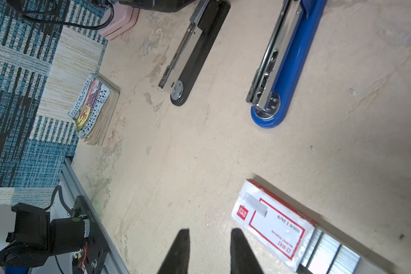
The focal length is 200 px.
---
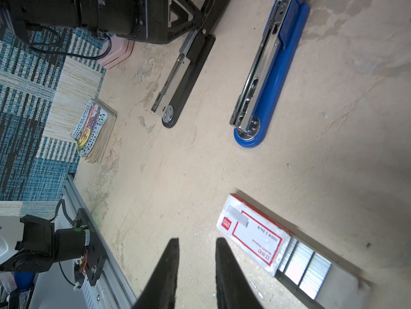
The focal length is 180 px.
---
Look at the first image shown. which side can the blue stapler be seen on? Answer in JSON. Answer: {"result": "right"}
